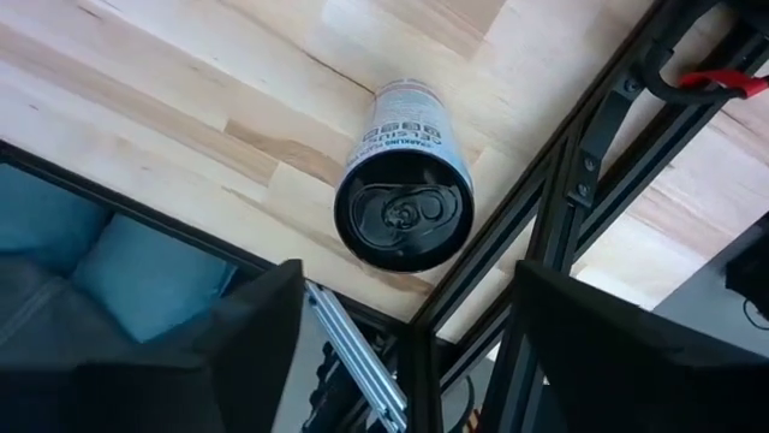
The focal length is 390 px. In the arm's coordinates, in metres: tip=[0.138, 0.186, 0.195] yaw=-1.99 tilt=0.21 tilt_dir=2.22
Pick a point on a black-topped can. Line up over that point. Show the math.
Black-topped can: at (404, 209)
Where the gripper would land: (423, 197)
Error right in the image: about -0.006 m
Error up in the image: about -0.005 m
Image right, in the arm's axes = (cos(yaw), sin(yaw)) = (cos(-1.99), sin(-1.99)) = (-0.407, -0.913)
Image up, in the arm's axes = (-sin(yaw), cos(yaw)) = (0.913, -0.407)
Move = error right * image right + error up * image up = -0.006 * (-0.407, -0.913) + (-0.005) * (0.913, -0.407) = (-0.002, 0.008) m
Goal = tip + move = (0.138, 0.186) + (-0.002, 0.008) = (0.136, 0.194) m
Distance to move = sqrt((-0.002)^2 + 0.008^2) = 0.008 m
Lined up already (within 0.02 m)? 0.008 < 0.02, so yes
